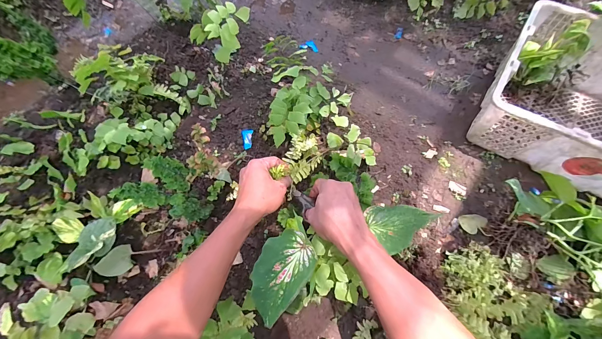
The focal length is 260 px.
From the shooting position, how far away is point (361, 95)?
69.6 cm

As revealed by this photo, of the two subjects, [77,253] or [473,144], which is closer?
[77,253]

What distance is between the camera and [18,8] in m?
0.817

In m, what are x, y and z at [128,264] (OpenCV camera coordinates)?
(-0.320, 0.177, 0.490)

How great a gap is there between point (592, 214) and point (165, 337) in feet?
2.287

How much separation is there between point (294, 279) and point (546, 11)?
2.601 feet

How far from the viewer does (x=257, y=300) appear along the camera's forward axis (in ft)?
1.057

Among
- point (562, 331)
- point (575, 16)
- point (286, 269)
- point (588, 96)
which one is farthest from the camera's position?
point (588, 96)

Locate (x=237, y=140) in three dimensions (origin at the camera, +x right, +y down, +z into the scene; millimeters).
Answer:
(-143, -64, 594)

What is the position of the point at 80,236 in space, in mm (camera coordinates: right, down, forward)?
(-402, 122, 482)

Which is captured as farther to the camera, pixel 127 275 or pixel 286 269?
pixel 127 275

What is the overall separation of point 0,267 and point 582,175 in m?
1.098

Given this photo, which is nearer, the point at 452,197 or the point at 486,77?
the point at 452,197

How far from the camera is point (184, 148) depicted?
0.618 m

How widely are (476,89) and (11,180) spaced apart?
1081mm

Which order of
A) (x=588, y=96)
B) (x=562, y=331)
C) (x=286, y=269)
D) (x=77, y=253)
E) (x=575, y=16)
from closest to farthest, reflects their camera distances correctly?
1. (x=286, y=269)
2. (x=562, y=331)
3. (x=77, y=253)
4. (x=575, y=16)
5. (x=588, y=96)

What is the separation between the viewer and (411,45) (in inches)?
31.05

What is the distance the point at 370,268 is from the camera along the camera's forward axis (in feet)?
1.043

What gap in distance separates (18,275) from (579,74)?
125.6 centimetres

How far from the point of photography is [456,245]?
542 mm

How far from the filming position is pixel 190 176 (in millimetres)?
492

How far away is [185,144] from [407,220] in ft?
1.652

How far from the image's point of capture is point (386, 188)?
554 mm
